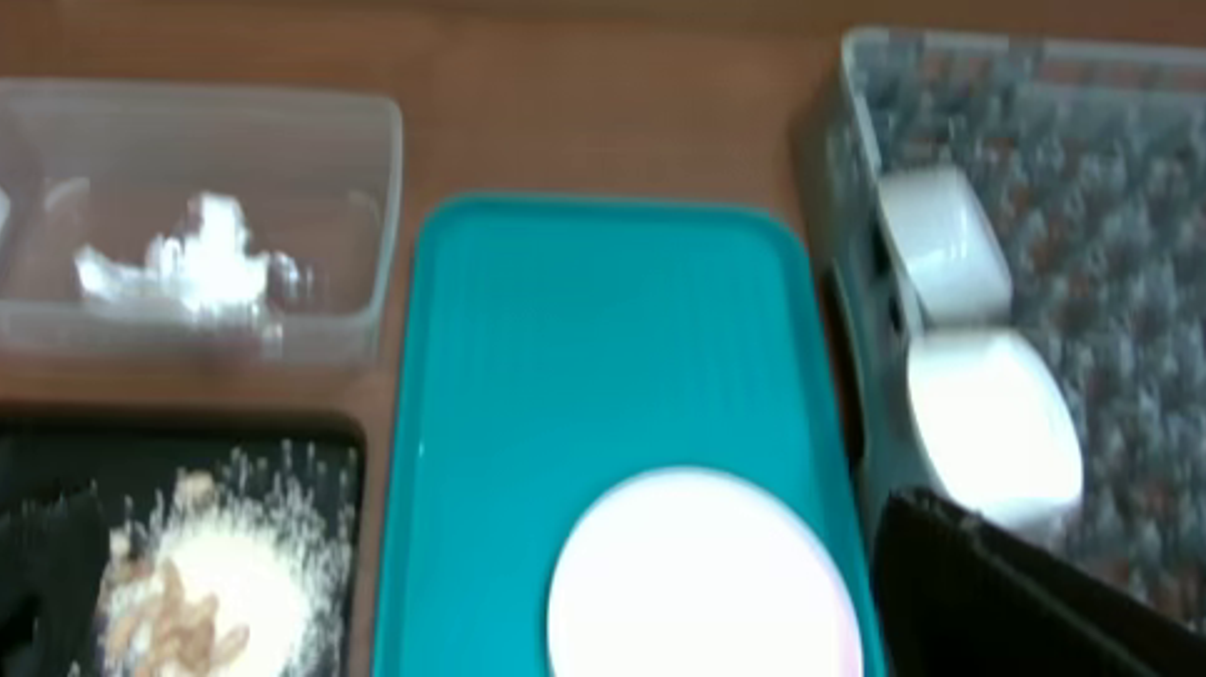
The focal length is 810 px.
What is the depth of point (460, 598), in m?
0.503
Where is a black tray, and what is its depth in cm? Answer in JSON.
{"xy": [26, 450], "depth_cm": 54.1}
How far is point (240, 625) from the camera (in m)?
0.485
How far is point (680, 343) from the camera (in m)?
0.600
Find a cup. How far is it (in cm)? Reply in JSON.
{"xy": [942, 241], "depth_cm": 51.2}
